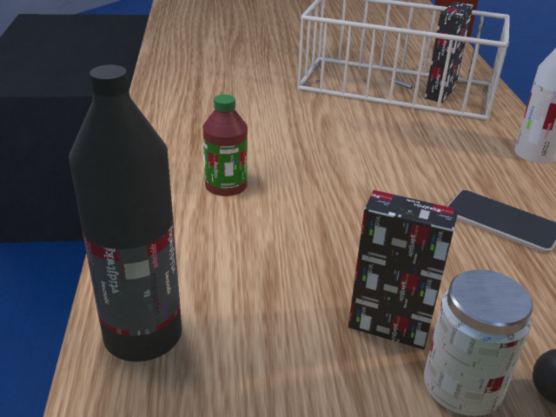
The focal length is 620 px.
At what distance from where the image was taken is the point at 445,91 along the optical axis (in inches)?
47.36

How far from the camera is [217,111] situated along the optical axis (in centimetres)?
87.3

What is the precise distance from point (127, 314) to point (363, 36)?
889 millimetres

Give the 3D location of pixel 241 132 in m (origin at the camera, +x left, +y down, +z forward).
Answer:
(0.052, -0.108, 0.880)

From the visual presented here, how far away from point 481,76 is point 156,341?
97.2 cm

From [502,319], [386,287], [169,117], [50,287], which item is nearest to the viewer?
[502,319]

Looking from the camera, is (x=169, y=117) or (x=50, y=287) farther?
(x=50, y=287)

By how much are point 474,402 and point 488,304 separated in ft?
0.354

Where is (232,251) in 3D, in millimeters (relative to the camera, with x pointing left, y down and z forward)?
(60, 57, 823)

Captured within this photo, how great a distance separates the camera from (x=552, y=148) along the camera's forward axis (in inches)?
40.27

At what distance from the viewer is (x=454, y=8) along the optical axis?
3.807ft

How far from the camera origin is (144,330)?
2.106 ft

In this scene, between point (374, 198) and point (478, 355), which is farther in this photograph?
point (374, 198)

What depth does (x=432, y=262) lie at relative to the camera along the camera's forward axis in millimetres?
625

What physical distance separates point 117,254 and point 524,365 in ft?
1.473

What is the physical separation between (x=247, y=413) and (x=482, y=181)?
0.568 meters

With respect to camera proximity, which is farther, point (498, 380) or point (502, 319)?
point (498, 380)

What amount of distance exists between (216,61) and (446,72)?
0.489m

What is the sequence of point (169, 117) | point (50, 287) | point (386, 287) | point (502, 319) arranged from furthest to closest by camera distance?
point (50, 287), point (169, 117), point (386, 287), point (502, 319)

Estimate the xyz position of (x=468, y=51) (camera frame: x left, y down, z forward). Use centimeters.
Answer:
(-44.4, -36.5, 144.7)

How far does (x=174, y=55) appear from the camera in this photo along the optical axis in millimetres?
1372

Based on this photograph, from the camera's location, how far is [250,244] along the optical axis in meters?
0.836

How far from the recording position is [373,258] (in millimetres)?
649
